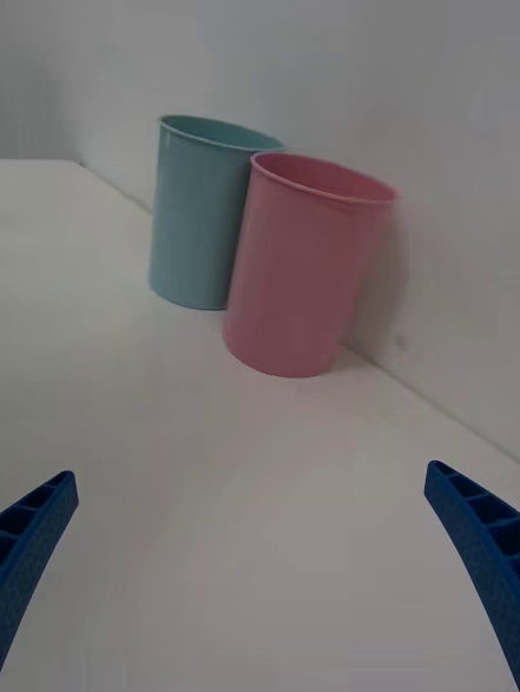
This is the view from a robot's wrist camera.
the light blue bin at (201, 218) depth from viewpoint - 23 inches
depth at the pink bin at (304, 267) - 19 inches
closer to viewer pixel (261, 403) vs pixel (282, 528) - pixel (282, 528)
front-most of pixel (210, 85), pixel (234, 178) - pixel (234, 178)
